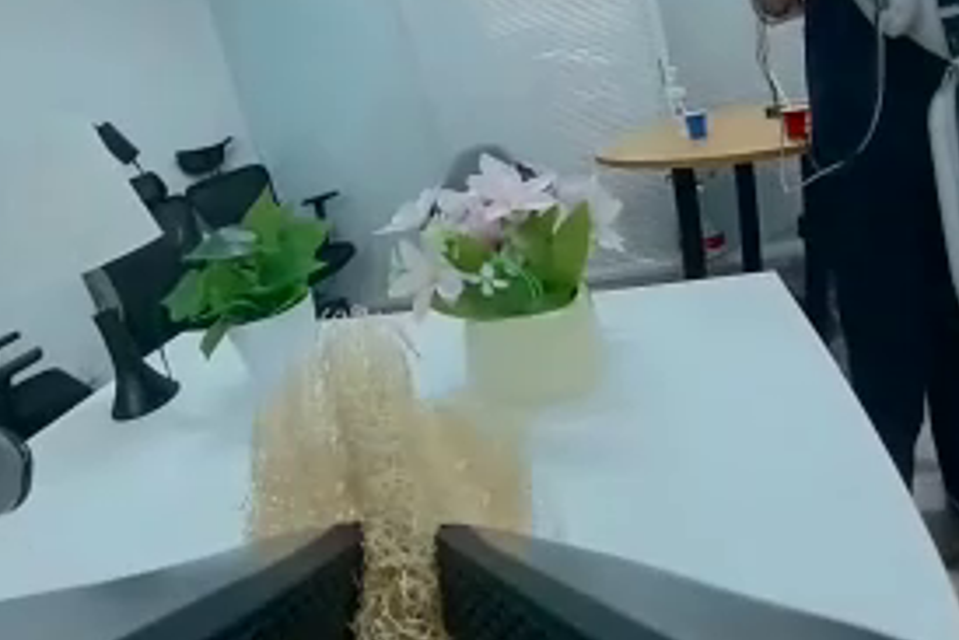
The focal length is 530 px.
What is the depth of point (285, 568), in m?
0.083
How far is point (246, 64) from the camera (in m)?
2.730
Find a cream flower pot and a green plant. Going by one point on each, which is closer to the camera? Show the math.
Cream flower pot: pixel (547, 358), depth: about 41.3 cm
Green plant: pixel (253, 271), depth: about 54.4 cm
Compare the depths: 41.3 < 54.4
Closer: cream flower pot
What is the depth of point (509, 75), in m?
2.261
